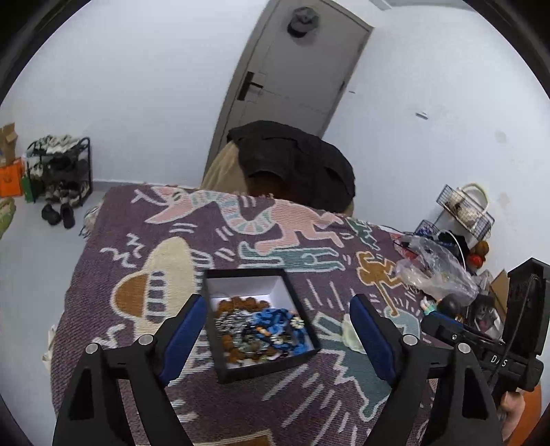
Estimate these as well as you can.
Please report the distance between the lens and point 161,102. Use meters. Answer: 1.102 m
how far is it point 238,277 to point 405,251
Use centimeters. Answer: 60.6 cm
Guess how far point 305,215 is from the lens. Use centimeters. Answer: 50.3 cm
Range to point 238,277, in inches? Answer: 9.7 in
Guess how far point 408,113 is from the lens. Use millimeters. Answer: 922 mm
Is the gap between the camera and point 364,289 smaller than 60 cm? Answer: yes
